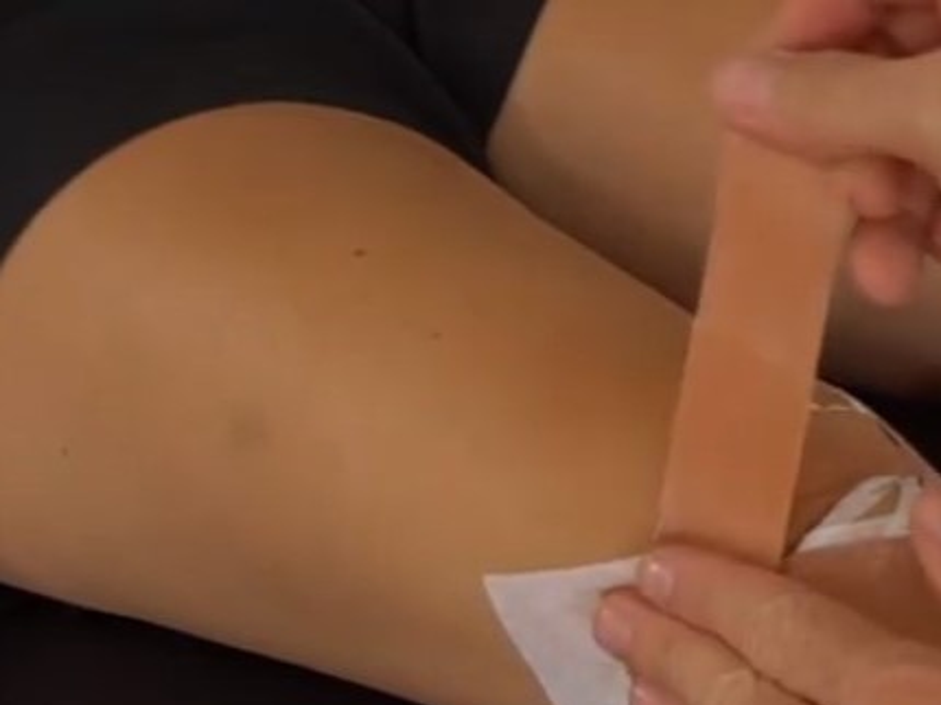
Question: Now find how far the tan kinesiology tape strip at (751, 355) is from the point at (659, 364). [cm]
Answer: 8

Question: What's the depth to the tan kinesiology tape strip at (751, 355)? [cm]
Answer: 117

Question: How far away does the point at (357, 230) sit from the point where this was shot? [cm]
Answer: 125

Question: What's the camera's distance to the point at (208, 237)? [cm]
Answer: 124

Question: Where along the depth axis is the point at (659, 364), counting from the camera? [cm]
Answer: 124

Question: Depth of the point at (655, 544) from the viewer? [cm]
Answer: 119

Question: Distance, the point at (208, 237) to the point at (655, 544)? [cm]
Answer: 17

